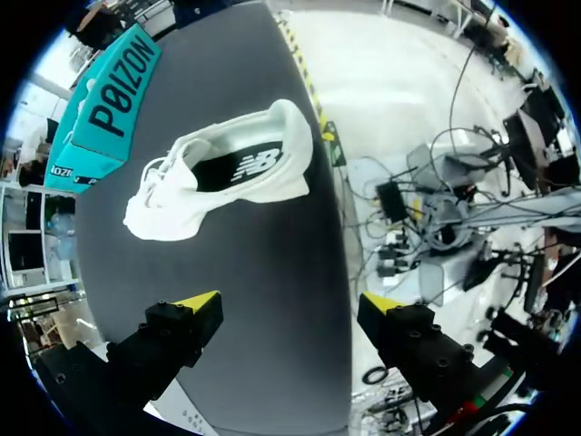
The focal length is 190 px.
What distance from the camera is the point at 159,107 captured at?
0.272 m

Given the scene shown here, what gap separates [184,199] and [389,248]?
90.0 cm

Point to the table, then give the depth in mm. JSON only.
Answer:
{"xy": [273, 301], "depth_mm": 246}

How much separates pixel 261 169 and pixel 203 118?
176mm

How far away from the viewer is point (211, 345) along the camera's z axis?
24.9 centimetres

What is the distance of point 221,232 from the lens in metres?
0.253

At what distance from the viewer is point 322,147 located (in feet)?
0.821

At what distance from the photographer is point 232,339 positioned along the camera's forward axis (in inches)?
9.74

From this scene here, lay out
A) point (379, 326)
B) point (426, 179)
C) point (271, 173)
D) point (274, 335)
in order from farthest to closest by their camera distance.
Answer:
point (426, 179) → point (274, 335) → point (271, 173) → point (379, 326)

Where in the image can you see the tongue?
(188,157)

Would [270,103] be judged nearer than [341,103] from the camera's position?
Yes

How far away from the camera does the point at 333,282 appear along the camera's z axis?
9.52 inches

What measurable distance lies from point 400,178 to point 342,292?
0.842m

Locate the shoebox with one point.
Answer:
(110, 101)

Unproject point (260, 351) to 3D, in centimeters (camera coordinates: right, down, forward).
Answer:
(-4.8, 19.7, 24.4)

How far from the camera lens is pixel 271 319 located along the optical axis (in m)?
0.245

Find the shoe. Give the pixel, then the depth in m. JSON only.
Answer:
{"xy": [219, 173], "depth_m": 0.214}

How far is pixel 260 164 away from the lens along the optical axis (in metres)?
0.202

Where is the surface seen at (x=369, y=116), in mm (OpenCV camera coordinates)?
(482, -660, 992)

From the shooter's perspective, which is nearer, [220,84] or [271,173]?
[271,173]

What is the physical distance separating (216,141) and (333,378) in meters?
0.384
